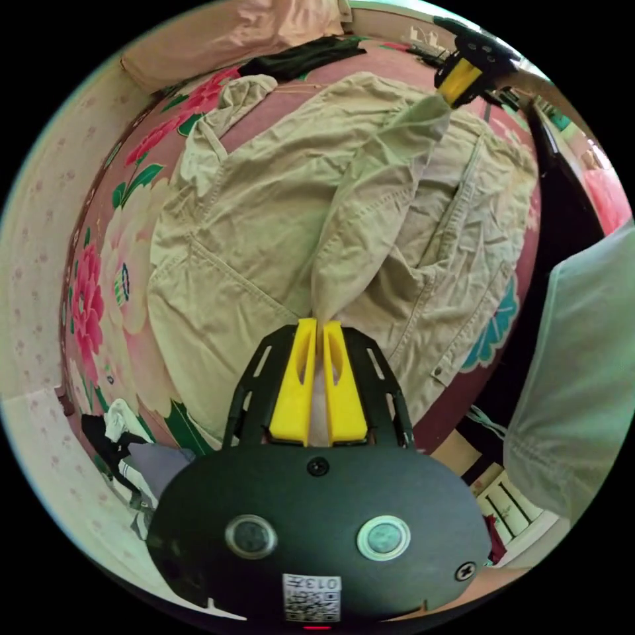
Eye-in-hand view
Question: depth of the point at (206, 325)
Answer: 0.245 meters

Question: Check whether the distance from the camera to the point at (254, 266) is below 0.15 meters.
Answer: no

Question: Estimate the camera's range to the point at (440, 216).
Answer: 0.193 meters

